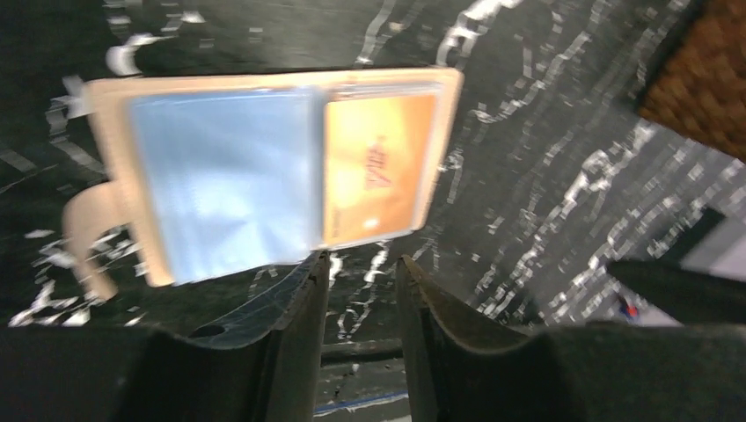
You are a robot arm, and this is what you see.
**Question:** which way to nudge the arm for the woven basket near (695, 96), left or right
**Answer:** right

**Question:** Does the tan bifold card holder near (270, 167) appear on the left or right relative to the tool tip?
**Answer:** left

**Question:** Quick one: fingertip distance to the gold VIP card near (379, 127) (cm)?
**Answer:** 6.8 cm

